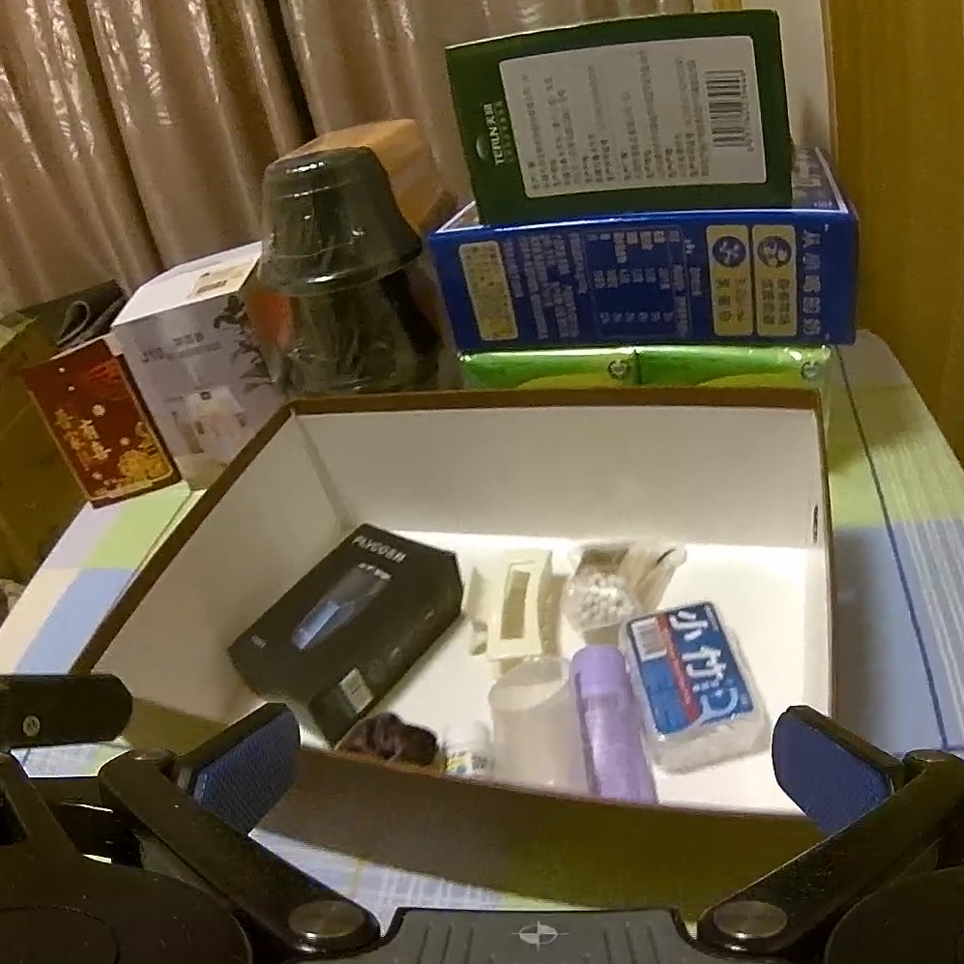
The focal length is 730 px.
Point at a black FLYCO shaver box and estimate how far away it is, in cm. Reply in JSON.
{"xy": [347, 629], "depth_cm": 39.6}
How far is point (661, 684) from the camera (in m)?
0.35
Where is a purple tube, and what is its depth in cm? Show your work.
Position in the image: (605, 699)
Edges: (581, 730), (642, 720)
Apparent size = √((642 − 581)² + (730 − 720)²) = 62 px
Physical size ≈ 3.1 cm
Distance from the camera = focal length × physical size / apparent size = 730 × 3.1 / 62 = 36.5 cm
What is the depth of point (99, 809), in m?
0.07
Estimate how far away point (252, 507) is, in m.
0.44
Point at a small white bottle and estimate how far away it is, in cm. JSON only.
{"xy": [466, 739], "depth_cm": 37.5}
